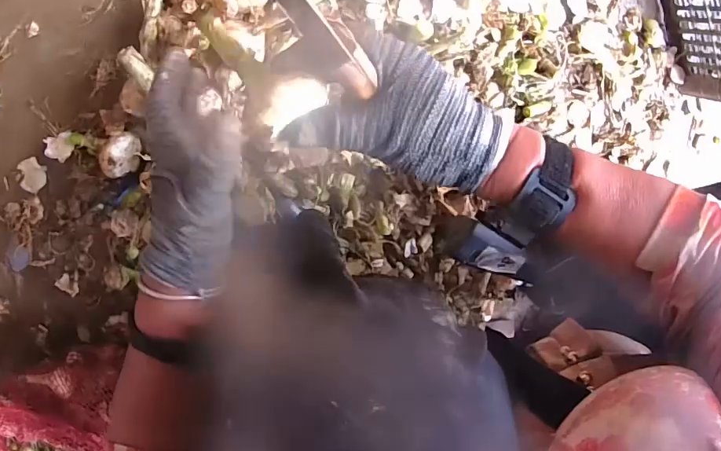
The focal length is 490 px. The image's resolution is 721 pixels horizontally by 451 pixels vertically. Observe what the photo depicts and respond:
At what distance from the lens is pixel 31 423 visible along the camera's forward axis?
47.6 centimetres

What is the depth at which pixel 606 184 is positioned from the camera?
0.27 metres

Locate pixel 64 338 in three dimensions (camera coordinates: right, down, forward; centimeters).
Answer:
(-40.8, 17.0, 57.2)

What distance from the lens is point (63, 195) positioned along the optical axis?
0.50 m

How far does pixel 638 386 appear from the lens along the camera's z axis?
21.1 cm

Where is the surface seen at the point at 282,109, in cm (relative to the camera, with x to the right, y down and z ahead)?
(-4.4, -6.6, 26.8)

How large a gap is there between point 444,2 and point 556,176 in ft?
0.96

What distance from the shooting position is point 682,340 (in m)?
0.27

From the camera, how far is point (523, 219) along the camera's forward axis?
0.29 meters

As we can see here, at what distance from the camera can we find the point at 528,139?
0.925 feet

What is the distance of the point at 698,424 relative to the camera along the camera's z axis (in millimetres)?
165

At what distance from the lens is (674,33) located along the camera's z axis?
1.947ft

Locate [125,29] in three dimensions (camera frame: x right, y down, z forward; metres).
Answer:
(-0.259, -0.215, 0.457)
